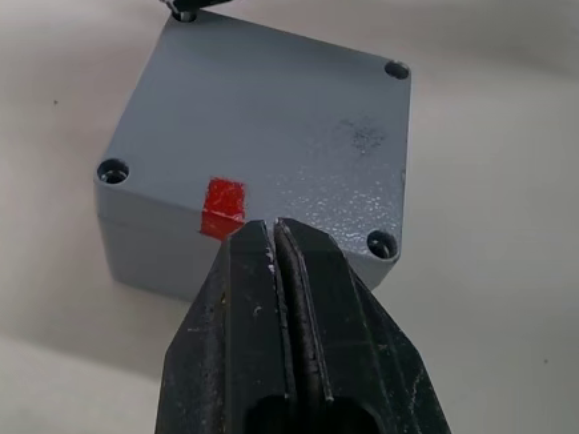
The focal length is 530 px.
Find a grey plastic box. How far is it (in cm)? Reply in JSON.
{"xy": [296, 119], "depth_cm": 14.1}
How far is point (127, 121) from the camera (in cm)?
13.3
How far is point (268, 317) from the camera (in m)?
0.07
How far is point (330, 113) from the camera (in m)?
0.14
